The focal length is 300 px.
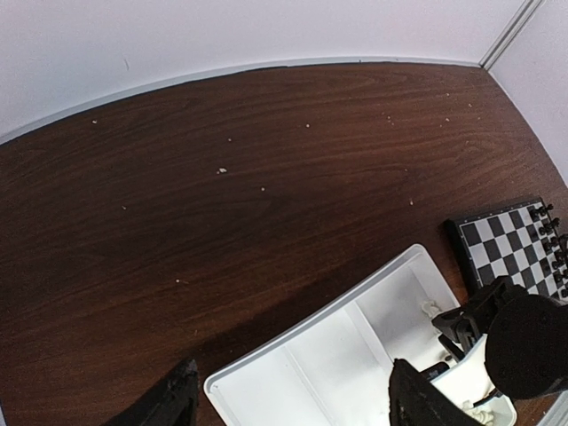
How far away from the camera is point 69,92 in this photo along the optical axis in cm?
33.5

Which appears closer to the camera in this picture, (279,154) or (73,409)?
(73,409)

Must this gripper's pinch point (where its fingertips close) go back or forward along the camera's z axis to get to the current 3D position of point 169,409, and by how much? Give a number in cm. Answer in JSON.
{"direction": "back", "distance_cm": 2.6}

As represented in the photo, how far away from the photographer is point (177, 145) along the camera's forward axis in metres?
0.355

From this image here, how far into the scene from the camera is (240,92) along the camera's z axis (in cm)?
41.0

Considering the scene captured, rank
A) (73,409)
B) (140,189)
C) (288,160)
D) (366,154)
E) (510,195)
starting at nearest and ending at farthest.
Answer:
(73,409)
(140,189)
(288,160)
(366,154)
(510,195)

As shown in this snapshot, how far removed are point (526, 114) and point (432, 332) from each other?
2.253 feet

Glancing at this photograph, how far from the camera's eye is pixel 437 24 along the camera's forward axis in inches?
19.06

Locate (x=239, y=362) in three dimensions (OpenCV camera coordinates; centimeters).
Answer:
(-4.6, 12.4, 24.1)

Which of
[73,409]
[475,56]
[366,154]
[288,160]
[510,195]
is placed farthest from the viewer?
[475,56]

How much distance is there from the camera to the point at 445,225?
37.6 centimetres

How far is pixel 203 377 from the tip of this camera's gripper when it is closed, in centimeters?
21.3

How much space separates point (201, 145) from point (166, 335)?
23.0cm

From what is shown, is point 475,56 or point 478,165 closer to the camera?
point 478,165

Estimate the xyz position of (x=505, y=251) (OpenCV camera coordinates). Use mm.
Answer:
(318, 45, 366)

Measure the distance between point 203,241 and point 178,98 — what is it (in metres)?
0.225

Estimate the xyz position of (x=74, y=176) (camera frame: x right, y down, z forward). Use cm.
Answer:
(-28.0, -5.9, 31.2)

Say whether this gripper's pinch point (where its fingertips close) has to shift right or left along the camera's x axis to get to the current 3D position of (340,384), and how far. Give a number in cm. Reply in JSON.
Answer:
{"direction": "right", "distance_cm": 4.9}

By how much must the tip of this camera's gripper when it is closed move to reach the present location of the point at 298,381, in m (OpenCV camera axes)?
(0.006, 0.107, 0.178)

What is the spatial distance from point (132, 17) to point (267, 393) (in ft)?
1.555

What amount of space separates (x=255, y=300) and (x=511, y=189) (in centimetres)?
48.7

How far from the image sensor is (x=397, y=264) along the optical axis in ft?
0.952

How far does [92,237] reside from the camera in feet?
0.949

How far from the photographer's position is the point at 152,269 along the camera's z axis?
11.45 inches

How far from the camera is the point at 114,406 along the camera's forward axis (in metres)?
0.226

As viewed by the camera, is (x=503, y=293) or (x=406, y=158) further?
(x=406, y=158)

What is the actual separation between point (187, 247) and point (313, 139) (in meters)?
0.217
